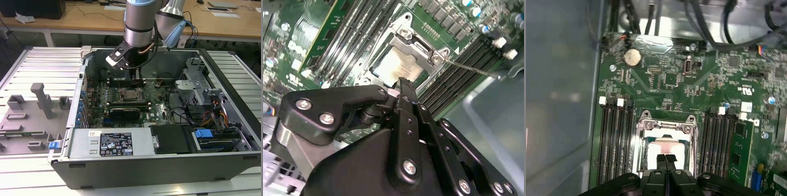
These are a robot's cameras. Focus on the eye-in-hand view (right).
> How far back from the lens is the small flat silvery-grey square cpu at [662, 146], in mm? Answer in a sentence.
The depth of the small flat silvery-grey square cpu at [662, 146] is 184 millimeters.
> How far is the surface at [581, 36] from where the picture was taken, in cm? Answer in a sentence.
The distance between the lens and the surface at [581, 36] is 15.3 centimeters.
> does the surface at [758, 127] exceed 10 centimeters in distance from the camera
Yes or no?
yes
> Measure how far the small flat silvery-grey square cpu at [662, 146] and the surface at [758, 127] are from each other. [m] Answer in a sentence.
As the crow flies, the small flat silvery-grey square cpu at [662, 146] to the surface at [758, 127] is 0.122 meters.
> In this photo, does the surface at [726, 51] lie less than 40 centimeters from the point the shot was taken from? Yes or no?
yes
